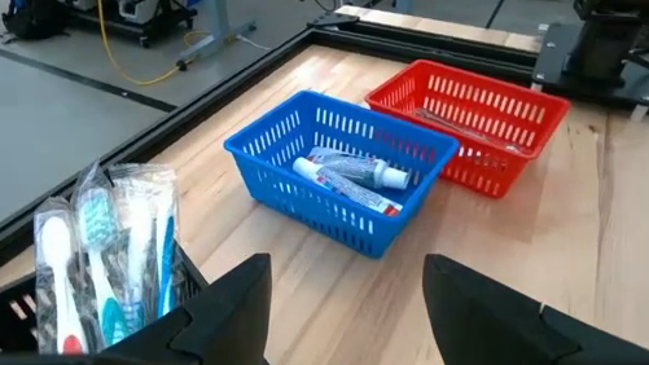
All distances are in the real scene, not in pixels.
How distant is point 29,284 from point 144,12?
3001 millimetres

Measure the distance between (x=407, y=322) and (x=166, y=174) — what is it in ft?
0.594

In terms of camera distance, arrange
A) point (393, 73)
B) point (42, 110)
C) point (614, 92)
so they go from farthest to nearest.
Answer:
point (42, 110) > point (393, 73) > point (614, 92)

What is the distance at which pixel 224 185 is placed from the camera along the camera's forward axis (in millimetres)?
375

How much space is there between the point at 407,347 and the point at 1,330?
232 millimetres

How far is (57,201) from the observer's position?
23.9 centimetres

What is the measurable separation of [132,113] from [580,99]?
216.1 centimetres

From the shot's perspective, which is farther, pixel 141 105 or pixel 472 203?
pixel 141 105

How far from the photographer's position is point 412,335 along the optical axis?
263 mm

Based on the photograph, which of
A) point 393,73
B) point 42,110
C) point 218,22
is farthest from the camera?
point 218,22

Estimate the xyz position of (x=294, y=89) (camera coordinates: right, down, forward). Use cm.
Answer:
(-3.7, -11.3, 52.0)

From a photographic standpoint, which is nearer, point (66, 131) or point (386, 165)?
point (386, 165)

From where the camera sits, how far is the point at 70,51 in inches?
110.68

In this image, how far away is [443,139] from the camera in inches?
13.22

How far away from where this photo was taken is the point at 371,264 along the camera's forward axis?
1.010ft

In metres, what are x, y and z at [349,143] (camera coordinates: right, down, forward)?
(0.022, -0.036, 0.389)

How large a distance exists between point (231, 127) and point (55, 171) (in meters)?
1.731

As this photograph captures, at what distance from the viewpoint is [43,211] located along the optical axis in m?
0.233

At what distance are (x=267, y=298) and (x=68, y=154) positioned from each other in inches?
84.63

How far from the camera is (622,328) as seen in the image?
27.0 cm

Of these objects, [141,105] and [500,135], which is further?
[141,105]

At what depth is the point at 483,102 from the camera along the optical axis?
1.410 ft

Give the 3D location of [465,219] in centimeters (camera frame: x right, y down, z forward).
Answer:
(11.6, 3.1, 34.7)
